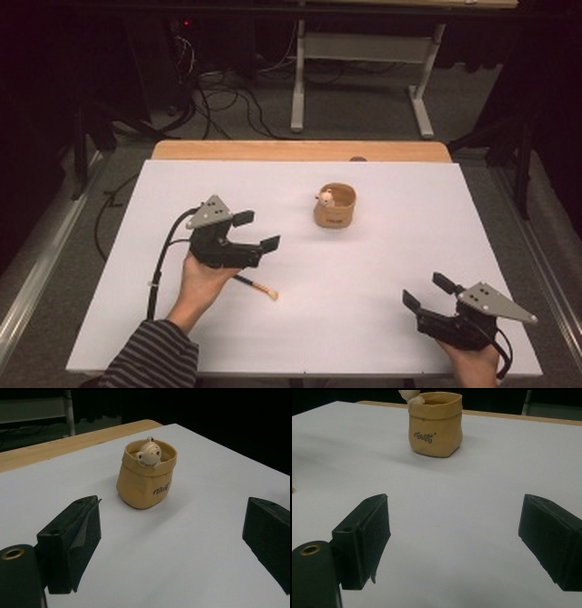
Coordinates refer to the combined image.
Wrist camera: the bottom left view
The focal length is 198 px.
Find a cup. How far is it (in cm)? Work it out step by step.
Location: (145, 476)
Edge pixels: (137, 508), (154, 439)
Apparent size = √((154 - 137)² + (508 - 439)²) = 71 px
True size ≈ 10.2 cm
Distance = focal length × true size / apparent size = 198 × 10.2 / 71 = 28.4 cm
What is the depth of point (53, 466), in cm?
34.3
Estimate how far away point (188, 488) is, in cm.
35.9
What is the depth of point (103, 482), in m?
0.333
